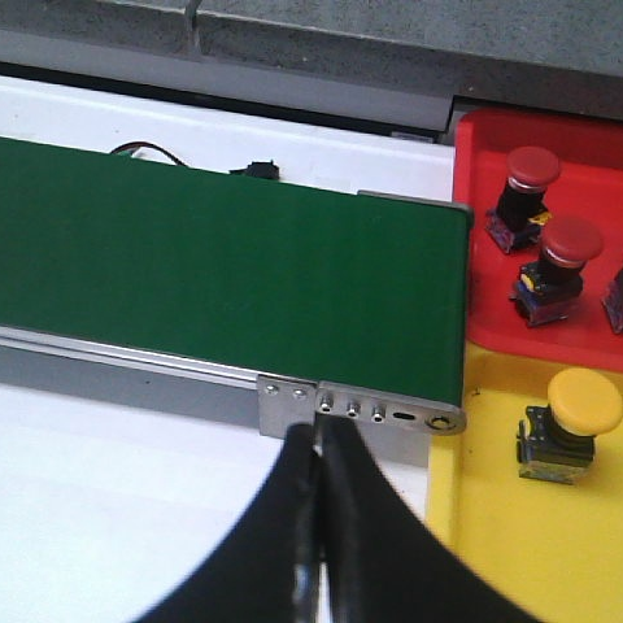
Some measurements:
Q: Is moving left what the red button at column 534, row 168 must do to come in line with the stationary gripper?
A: Yes.
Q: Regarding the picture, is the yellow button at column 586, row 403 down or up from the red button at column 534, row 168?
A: Down.
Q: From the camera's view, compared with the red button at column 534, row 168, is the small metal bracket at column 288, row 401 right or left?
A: Left.
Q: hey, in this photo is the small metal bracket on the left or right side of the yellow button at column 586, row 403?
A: Left.
